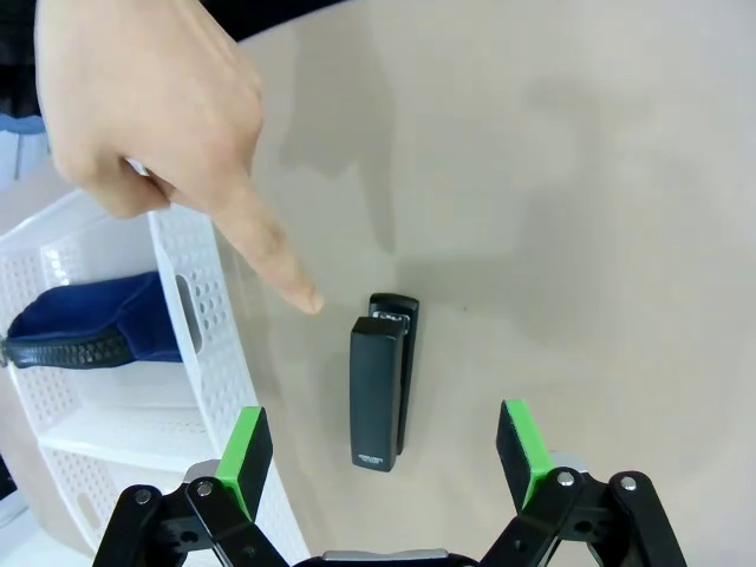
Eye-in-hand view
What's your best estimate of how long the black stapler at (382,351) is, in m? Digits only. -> 0.120
